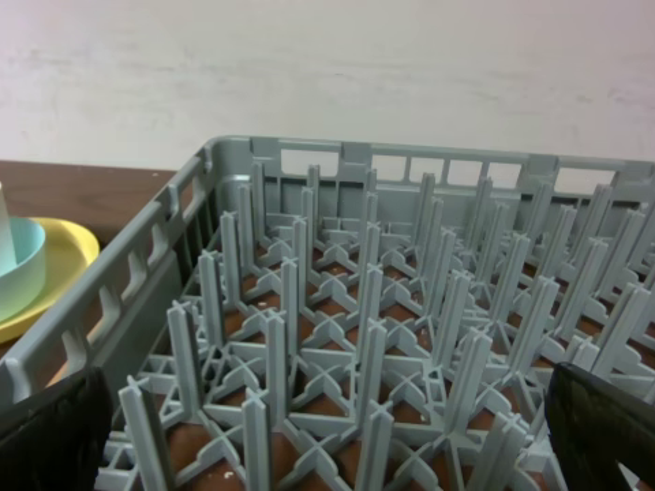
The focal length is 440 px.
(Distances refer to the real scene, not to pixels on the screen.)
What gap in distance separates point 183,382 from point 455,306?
0.569ft

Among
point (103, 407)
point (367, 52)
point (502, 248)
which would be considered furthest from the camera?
point (367, 52)

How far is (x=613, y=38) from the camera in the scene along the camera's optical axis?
1.677ft

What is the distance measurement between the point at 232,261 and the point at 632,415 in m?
0.303

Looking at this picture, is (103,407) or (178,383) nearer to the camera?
(103,407)

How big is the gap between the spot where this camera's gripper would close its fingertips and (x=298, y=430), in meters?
0.184

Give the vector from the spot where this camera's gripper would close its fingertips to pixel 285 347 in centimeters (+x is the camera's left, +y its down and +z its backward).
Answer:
(2.2, 2.3, -15.6)

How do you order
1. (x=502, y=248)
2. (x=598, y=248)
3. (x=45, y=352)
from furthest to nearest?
(x=502, y=248) > (x=598, y=248) > (x=45, y=352)

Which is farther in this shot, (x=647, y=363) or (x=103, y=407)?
(x=647, y=363)

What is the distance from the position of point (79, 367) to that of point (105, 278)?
0.165 ft

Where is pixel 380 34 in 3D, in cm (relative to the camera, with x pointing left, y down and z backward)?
(-6.2, -24.9, -52.1)

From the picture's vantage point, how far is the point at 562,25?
0.507 metres

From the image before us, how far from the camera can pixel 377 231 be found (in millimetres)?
344

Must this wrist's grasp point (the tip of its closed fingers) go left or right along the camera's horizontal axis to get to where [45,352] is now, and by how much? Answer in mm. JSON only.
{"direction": "left", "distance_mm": 126}

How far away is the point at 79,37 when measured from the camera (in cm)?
53.8

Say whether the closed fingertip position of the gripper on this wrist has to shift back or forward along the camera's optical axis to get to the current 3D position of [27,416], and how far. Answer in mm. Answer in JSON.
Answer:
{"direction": "back", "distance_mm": 25}

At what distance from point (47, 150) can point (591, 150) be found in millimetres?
740

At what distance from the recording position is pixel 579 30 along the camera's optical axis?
509 mm

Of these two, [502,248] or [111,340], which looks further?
[502,248]

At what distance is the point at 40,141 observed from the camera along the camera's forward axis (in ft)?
1.993

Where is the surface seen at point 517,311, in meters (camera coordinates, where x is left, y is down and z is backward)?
(-0.157, 0.055, -0.367)

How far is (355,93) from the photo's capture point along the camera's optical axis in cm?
55.6

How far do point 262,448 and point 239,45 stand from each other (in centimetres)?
47.6

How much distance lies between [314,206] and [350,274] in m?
0.076

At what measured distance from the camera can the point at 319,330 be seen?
13.06 inches

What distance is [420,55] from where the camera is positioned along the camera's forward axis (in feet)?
1.738

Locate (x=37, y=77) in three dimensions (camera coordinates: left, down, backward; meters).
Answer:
(0.378, -0.220, -0.564)
